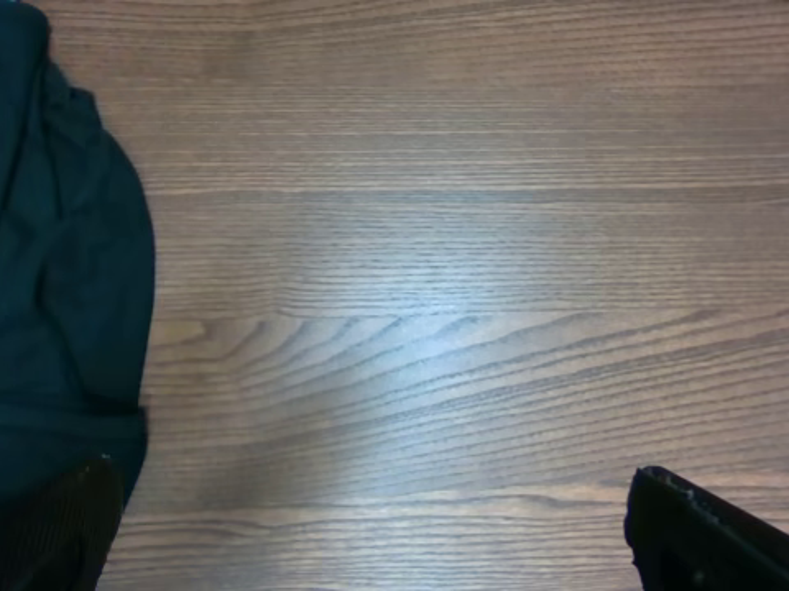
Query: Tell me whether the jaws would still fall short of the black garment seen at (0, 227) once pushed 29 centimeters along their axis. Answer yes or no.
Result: no
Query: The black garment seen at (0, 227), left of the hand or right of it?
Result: left
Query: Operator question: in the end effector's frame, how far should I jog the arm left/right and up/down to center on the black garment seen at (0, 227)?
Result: left by 22.5 centimeters; down by 3.0 centimeters
